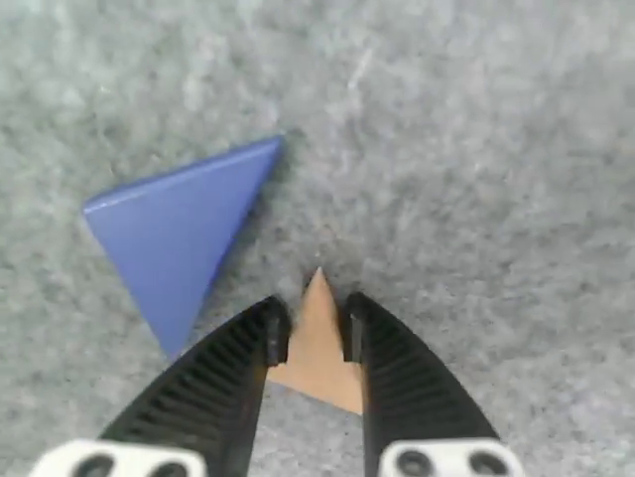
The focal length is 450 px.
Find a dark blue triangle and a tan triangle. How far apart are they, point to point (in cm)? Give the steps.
Dark blue triangle: pixel (179, 233), depth ≈ 10.5 cm
Tan triangle: pixel (317, 347), depth ≈ 12.1 cm
Difference in the image plane ≈ 4.4 cm
Depth difference = 12.1 − 10.5 = 1.6 cm
Total distance = √(difference in the image plane² + depth difference²) = √(4.4² + 1.6²) = 4.7 cm
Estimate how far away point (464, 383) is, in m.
0.130
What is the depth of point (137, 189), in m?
0.102
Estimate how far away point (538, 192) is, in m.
0.104
